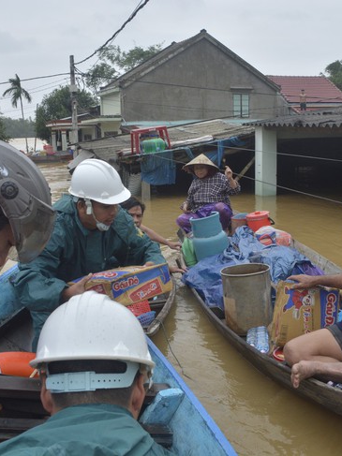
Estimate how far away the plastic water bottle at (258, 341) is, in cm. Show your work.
Edge pixels: (262, 325), (263, 353)
Real span ≈ 26.9 cm
Span in the image = √((263 - 262)² + (353 - 325)²) = 28 px
Focal length ≈ 470 px
Distance = focal length · real span / span in the image = 470 · 26.9 / 28 = 451.5 cm
